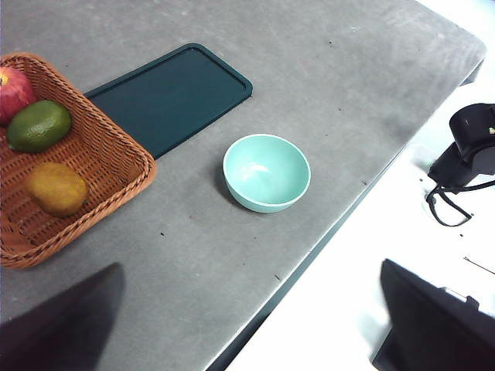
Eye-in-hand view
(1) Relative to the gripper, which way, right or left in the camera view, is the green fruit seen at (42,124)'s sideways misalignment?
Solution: left
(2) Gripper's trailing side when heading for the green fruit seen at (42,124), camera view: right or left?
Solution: right
